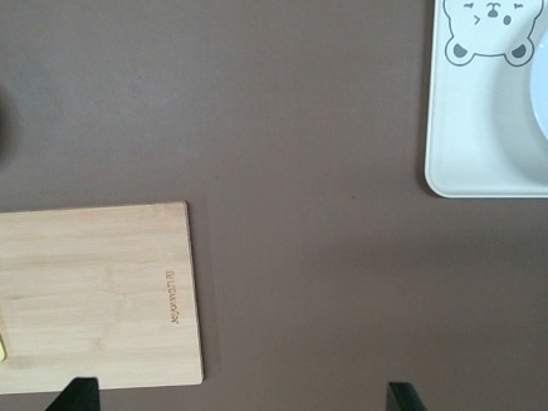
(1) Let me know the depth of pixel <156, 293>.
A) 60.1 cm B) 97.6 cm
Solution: A
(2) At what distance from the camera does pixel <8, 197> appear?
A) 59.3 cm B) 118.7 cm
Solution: A
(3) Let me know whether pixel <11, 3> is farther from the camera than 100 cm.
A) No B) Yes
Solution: A
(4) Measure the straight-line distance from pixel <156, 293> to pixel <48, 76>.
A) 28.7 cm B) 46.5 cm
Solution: A
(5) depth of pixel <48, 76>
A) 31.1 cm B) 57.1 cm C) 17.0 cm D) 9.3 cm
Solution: B
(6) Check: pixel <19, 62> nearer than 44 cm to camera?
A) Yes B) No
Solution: B
